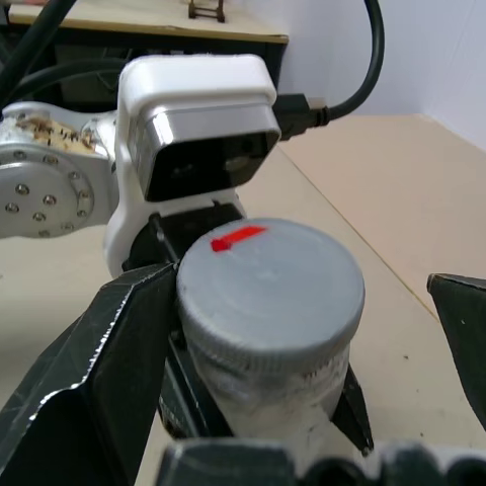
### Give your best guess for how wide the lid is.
4.3 centimetres.

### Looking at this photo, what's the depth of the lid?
9.3 centimetres.

